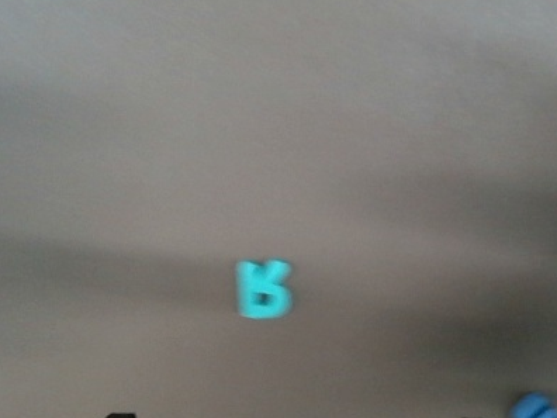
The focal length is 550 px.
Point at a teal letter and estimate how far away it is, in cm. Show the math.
Position in the image: (265, 299)
Edges: (263, 263), (263, 318)
Apparent span = 318 - 263 = 55 px
True span ≈ 3.2 cm
Depth = focal length × true span / apparent span = 550 × 3.2 / 55 = 32.0 cm
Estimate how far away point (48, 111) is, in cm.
28.2
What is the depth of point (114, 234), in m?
0.303
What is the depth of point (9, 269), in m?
0.300
